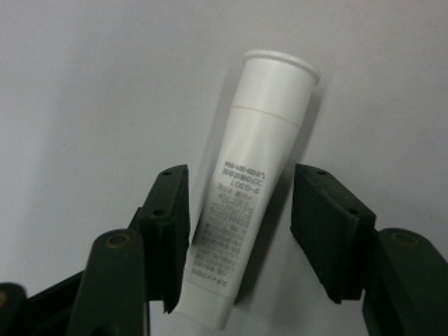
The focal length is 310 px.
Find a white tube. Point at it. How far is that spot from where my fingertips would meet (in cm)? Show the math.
Where the fingertips would meet: pixel (242, 188), depth ≈ 11.4 cm
White tube: pixel (249, 174), depth ≈ 9.4 cm
Ahead = object depth - fingertip depth = 9.4 - 11.4 = -2.0 cm
Right of the fingertips ≈ 0.1 cm
Down from the fingertips ≈ -0.6 cm
Total distance = sqrt(ahead^2 + right^2 + down^2) = sqrt((-2.0)^2 + 0.1^2 + (-0.6)^2) = 2.1 cm
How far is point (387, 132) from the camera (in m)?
0.11
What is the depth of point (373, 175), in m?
0.11
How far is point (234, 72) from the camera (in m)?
0.12
